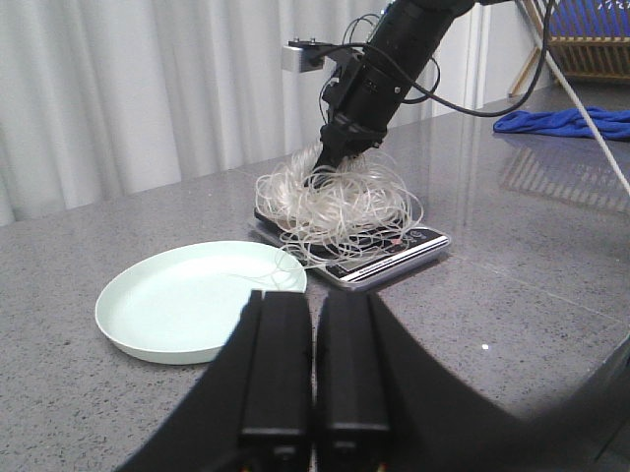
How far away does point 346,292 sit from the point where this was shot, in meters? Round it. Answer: Approximately 0.11 meters
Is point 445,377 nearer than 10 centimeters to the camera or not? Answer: Yes
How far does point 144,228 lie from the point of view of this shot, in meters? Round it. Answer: Approximately 0.62 meters
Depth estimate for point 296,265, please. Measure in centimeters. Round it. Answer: Approximately 46 centimeters
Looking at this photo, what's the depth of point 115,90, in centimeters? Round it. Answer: Approximately 72 centimeters
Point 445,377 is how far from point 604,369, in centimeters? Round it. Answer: Approximately 33 centimeters
